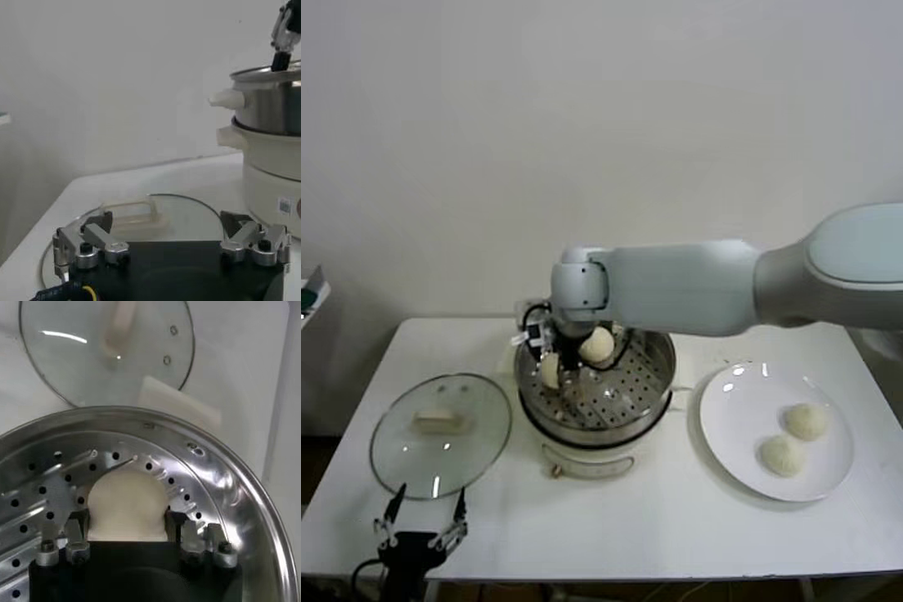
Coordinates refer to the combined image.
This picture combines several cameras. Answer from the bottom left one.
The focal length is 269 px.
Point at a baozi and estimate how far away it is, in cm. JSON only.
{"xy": [127, 501], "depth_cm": 21.3}
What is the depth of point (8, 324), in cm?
37.8
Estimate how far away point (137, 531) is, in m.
0.21
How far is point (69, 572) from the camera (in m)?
0.14
